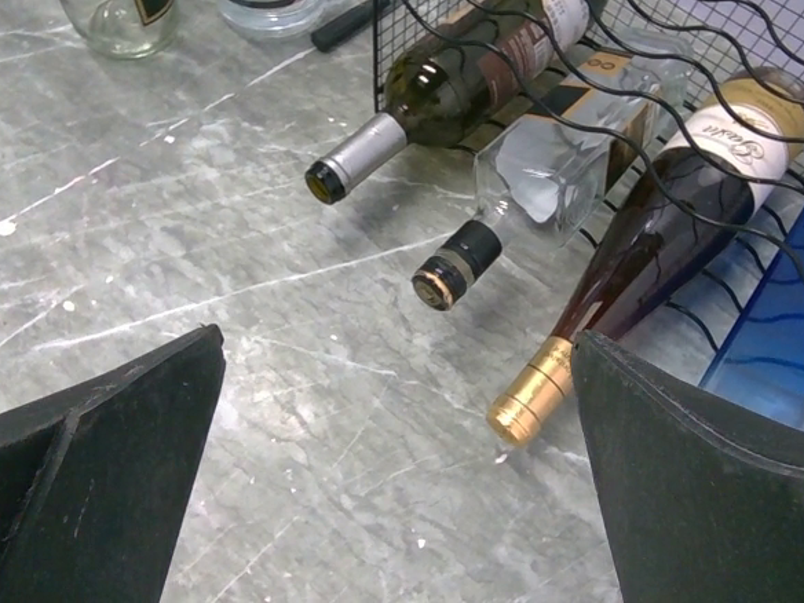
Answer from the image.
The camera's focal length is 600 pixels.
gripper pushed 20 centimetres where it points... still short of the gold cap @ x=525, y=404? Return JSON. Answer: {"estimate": false}
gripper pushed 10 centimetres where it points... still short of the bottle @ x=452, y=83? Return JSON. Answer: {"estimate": true}
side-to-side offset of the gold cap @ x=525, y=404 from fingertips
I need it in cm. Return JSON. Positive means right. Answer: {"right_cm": 6.6}
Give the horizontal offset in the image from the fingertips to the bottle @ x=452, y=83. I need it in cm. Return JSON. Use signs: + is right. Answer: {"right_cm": 2.8}
